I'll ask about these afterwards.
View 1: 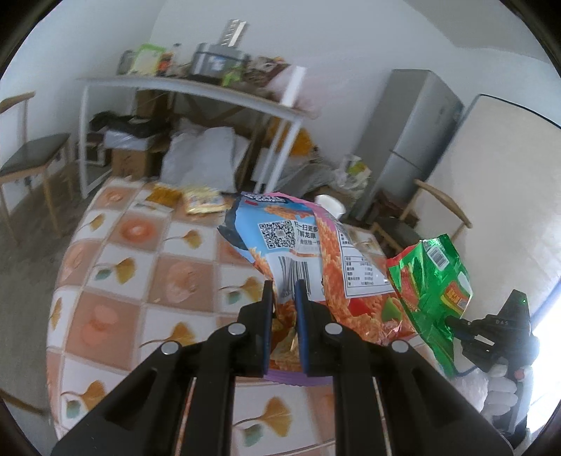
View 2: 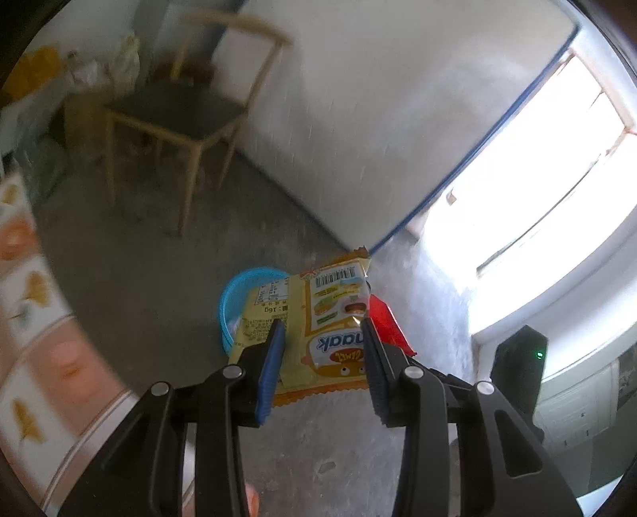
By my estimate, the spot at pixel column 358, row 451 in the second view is 2.1 feet from the camera.
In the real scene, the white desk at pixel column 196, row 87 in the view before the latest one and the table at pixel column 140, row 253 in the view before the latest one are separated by 2.4 feet, point to point.
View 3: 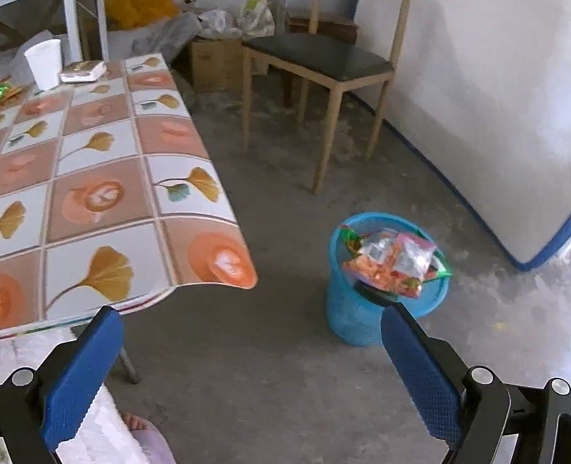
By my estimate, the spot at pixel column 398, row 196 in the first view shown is 5.8 feet from the camera.
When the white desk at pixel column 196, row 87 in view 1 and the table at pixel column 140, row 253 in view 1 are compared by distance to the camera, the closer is the table.
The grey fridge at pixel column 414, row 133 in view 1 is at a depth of 4.6 feet.
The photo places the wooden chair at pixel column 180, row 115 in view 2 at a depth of 1.6 feet.
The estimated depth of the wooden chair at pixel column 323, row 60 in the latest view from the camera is 2.7 feet.
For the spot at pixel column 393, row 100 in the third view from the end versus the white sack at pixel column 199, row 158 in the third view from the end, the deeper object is the spot at pixel column 393, row 100 in the third view from the end.
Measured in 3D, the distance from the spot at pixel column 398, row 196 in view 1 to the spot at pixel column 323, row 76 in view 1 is 4.4 feet.
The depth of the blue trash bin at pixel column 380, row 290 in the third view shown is 1.8 feet.
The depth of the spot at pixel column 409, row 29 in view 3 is 3.7 feet.
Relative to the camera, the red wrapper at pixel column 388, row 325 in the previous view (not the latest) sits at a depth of 0.8 feet.
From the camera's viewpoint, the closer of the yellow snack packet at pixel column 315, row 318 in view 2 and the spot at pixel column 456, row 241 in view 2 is the yellow snack packet at pixel column 315, row 318 in view 2.
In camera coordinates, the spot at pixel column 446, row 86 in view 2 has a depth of 2.1 feet.
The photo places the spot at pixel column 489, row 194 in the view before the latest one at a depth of 6.8 feet.
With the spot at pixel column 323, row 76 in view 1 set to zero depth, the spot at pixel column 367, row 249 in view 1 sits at -3.3 feet.
